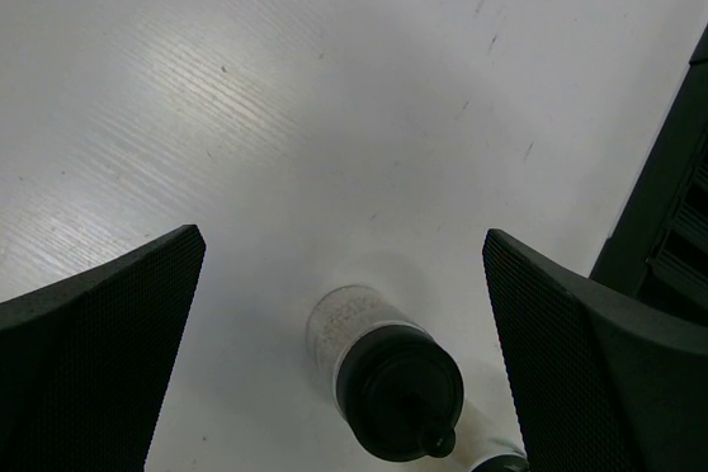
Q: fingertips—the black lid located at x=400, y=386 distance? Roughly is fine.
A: 124 mm
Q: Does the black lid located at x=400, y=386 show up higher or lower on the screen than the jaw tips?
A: lower
